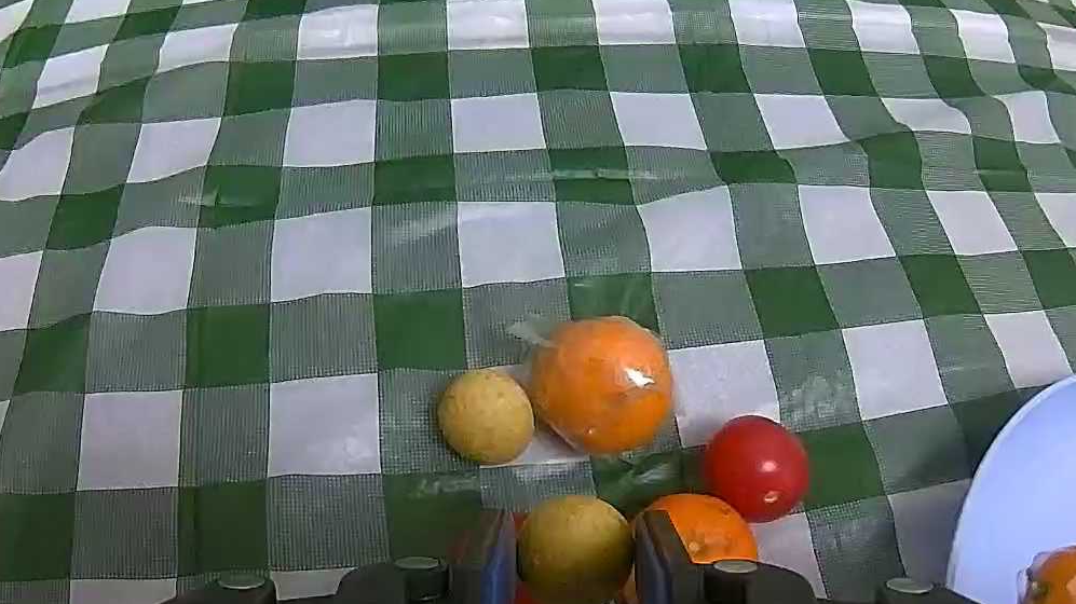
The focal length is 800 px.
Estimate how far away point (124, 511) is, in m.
0.197
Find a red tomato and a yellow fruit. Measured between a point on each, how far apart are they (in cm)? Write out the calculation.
Red tomato: at (753, 464), depth ~ 21.2 cm
Yellow fruit: at (574, 541), depth ~ 14.1 cm
Gap across the image ~ 4.8 cm
Depth gap = 21.2 - 14.1 = 7.1 cm
Distance = sqrt(gap across the image**2 + depth gap**2) = sqrt(4.8**2 + 7.1**2) = 8.6 cm
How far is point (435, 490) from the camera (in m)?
0.219
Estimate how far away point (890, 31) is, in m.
0.339
